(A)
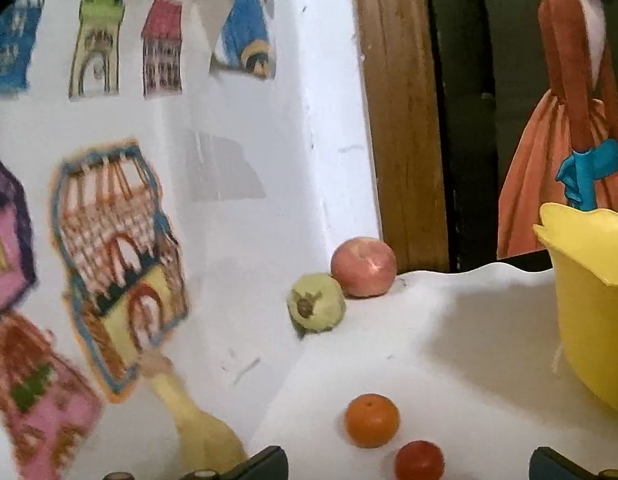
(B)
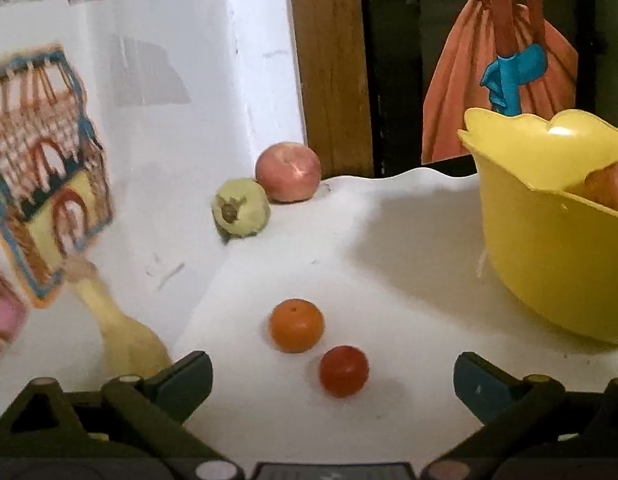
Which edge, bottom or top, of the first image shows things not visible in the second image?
top
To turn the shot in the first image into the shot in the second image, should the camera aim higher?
no
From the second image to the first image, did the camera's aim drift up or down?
up
